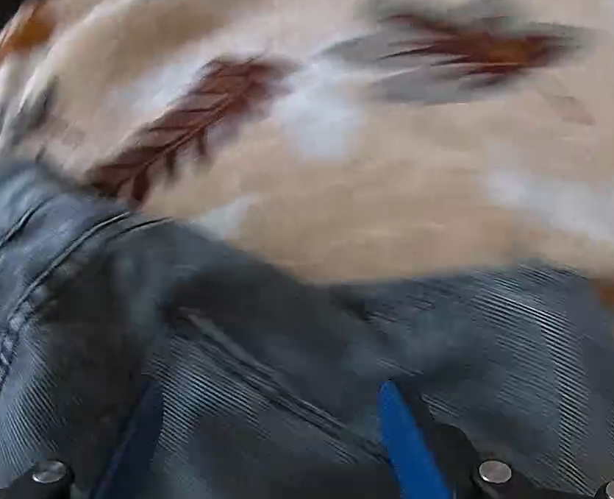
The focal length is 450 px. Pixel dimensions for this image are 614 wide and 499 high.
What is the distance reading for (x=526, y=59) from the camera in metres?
0.222

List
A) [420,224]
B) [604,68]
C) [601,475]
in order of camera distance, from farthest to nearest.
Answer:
1. [604,68]
2. [420,224]
3. [601,475]

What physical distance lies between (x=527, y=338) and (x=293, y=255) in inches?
3.68

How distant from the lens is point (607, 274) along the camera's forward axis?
0.154 metres

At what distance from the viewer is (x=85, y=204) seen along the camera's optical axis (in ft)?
0.529

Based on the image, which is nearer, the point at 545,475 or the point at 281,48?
the point at 545,475

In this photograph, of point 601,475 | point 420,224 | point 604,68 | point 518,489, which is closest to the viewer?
point 518,489

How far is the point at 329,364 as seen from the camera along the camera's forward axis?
12.8 centimetres

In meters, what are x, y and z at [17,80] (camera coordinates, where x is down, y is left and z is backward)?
(-0.127, 0.209, -0.265)

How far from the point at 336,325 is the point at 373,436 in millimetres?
35

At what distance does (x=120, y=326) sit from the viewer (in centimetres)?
13.4

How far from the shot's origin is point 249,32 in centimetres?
26.3

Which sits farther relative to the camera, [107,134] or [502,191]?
[107,134]

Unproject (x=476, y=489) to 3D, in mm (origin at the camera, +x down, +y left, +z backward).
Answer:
(42, -32, -69)

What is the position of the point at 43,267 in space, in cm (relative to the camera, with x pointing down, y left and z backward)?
(0.6, 9.5, -14.3)

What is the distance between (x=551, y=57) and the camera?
221 mm

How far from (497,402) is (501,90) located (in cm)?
16.3

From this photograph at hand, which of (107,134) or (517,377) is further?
(107,134)

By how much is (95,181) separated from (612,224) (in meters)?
0.248

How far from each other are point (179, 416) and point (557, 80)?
24.4 centimetres

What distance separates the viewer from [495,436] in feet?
0.377

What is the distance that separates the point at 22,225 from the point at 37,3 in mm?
297

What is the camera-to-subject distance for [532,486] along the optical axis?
6.7cm
